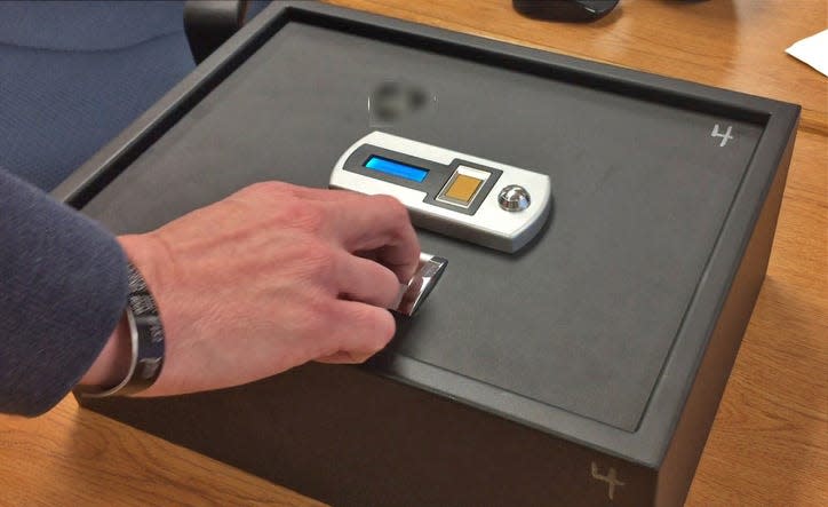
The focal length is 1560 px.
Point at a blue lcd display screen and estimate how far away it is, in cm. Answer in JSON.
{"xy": [396, 168], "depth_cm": 87.6}
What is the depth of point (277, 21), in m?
1.027
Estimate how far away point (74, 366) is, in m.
0.707
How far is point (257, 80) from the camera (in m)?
0.977
